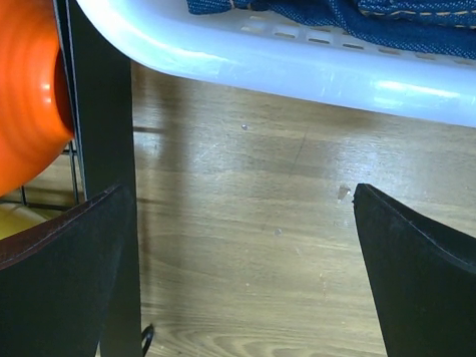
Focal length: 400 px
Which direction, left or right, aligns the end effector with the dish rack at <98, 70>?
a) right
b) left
b
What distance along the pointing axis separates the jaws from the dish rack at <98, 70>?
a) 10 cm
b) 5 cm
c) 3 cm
b
